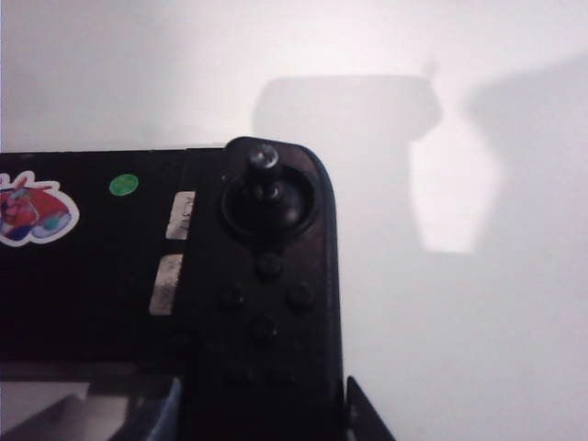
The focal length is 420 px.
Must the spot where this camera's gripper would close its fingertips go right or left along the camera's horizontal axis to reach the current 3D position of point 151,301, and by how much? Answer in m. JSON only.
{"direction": "left", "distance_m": 0.033}

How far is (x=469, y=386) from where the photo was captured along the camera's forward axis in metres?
0.132

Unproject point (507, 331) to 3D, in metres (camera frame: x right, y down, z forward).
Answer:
(0.069, 0.037, 0.139)

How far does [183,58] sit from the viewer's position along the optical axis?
8.23 inches

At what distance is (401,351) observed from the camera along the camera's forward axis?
0.453 feet

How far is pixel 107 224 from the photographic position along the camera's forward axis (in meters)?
0.135

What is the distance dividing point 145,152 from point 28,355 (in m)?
0.074

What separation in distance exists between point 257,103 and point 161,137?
0.046 meters

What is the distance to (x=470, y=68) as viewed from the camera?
0.194 meters

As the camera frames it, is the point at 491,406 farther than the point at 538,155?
No

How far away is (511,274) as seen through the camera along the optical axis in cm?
14.8

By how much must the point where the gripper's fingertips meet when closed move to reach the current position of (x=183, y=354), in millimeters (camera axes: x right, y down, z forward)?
(-20, -3, 9)

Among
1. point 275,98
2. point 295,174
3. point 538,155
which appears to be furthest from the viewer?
point 275,98

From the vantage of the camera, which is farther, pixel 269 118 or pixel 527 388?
pixel 269 118

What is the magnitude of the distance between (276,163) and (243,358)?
2.01 inches

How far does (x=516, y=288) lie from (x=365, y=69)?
4.63 inches

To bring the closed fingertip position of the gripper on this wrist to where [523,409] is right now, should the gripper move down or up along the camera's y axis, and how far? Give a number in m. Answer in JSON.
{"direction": "down", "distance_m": 0.021}

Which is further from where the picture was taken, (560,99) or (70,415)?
(560,99)

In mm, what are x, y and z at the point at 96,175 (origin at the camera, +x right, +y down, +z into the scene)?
(-72, -16, 148)

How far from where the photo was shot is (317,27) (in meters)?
0.214

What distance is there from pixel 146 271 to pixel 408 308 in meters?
0.087

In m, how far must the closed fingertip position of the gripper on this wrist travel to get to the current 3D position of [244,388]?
0.004

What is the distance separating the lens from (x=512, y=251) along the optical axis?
152 mm

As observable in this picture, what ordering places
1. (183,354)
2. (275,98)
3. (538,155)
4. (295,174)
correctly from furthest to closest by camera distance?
1. (275,98)
2. (538,155)
3. (295,174)
4. (183,354)

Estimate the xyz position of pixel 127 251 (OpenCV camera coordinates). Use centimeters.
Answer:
(-5.3, 1.0, 12.9)

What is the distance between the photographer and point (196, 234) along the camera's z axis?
0.394ft

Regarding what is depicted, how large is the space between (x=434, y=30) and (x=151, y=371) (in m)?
0.196
